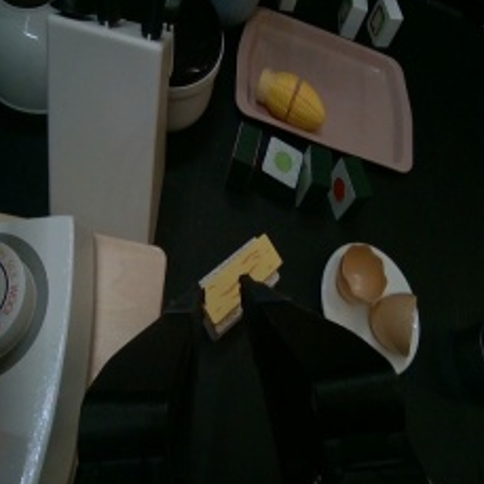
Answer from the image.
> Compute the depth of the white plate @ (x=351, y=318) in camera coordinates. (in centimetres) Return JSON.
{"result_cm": 29.4}
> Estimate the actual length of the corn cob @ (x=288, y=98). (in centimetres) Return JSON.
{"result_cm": 7.5}
